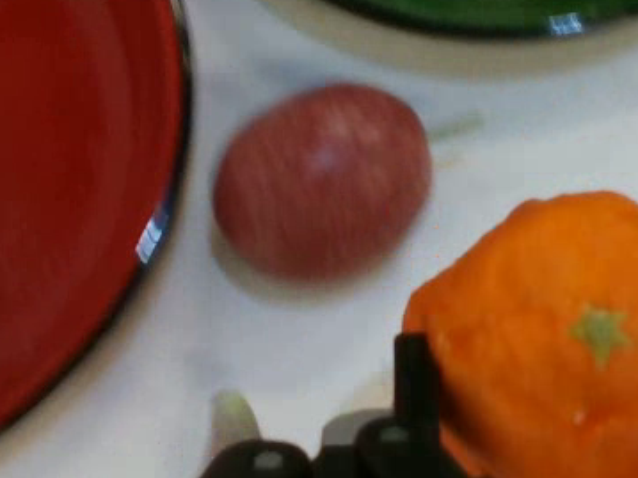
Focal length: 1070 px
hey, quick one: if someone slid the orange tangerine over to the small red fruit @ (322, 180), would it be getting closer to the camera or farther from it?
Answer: farther
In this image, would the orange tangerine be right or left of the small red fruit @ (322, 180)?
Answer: right
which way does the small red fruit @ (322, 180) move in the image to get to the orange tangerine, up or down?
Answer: down
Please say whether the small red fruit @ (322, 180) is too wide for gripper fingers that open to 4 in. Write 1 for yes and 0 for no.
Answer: 0
